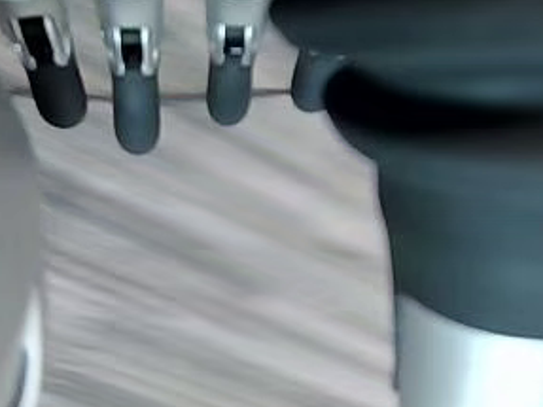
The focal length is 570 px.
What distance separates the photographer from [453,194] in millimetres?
78

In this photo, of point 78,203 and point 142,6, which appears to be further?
point 78,203

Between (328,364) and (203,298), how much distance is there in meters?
0.17

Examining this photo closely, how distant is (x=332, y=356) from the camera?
0.68 metres

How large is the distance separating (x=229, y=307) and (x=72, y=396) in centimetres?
19.0

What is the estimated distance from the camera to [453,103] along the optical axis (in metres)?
0.07

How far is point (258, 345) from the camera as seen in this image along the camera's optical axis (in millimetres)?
638

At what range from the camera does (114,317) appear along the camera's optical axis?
1.864 feet

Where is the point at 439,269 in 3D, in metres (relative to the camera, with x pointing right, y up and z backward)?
(0.036, -0.015, -0.131)

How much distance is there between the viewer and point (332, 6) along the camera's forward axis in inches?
2.49

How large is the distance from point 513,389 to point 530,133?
53 mm

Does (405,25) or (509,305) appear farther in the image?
(509,305)

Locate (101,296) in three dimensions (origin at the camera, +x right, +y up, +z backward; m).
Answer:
(-0.174, -0.094, -0.563)

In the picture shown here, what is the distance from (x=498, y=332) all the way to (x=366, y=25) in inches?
2.31

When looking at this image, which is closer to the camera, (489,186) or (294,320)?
(489,186)

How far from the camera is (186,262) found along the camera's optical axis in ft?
1.99

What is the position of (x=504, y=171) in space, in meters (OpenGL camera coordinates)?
(0.027, 0.004, -0.073)

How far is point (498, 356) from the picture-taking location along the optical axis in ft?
0.33

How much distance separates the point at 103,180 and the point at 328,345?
32.3cm

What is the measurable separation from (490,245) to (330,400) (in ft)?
2.07

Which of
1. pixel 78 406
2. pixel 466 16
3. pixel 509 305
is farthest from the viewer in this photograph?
pixel 78 406

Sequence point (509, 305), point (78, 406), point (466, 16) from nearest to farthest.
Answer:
point (466, 16), point (509, 305), point (78, 406)

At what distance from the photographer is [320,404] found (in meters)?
0.67
